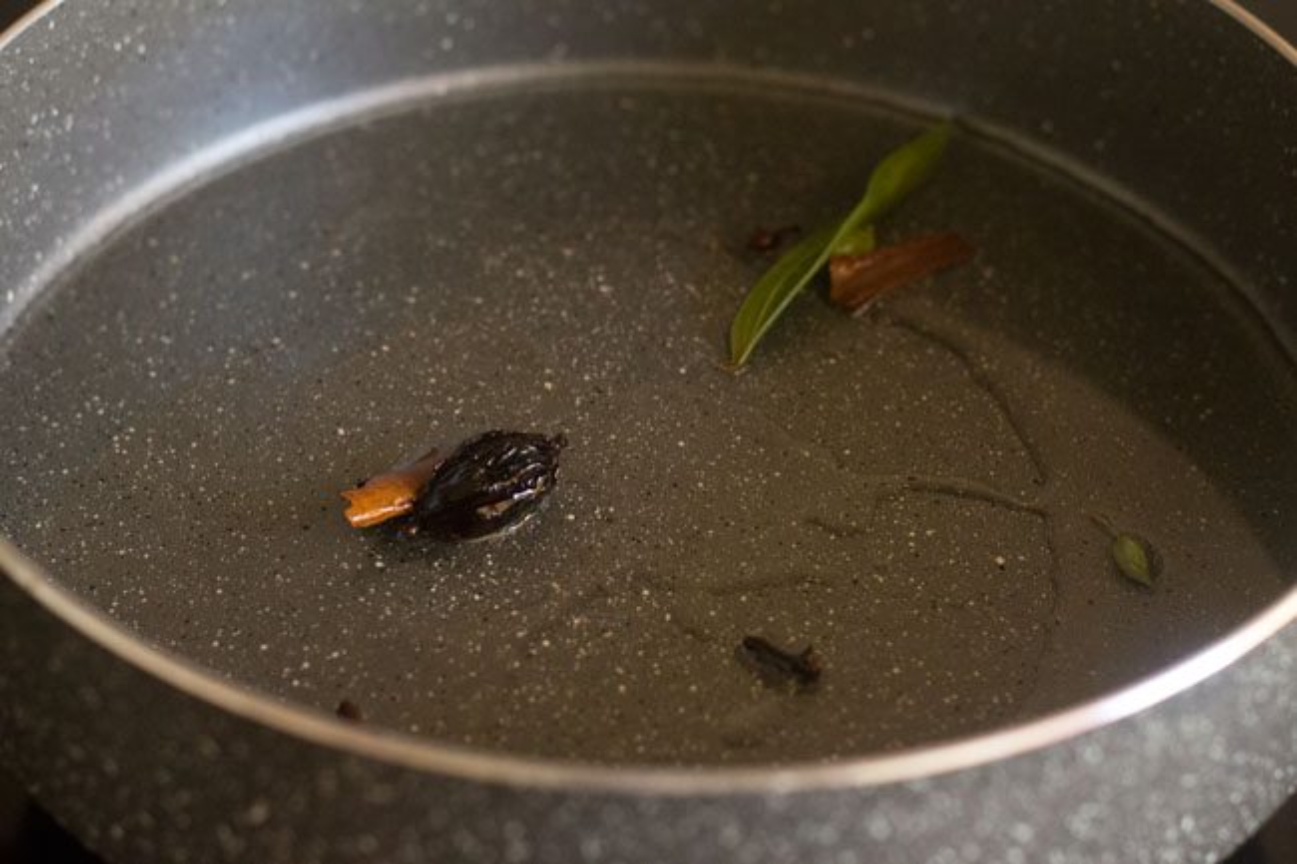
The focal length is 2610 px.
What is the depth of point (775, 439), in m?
0.54
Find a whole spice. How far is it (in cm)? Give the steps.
Location: (833, 240)
Edge pixels: (731, 342), (948, 126)
Size in pixels = sqrt((948 - 731)^2 + (342 - 126)^2) = 306 px
Physical size: about 6.8 cm
Distance from the camera = focal length * physical size / size in pixels = 2610 * 6.8 / 306 = 58.0 cm
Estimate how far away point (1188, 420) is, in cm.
55.3
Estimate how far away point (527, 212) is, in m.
0.60
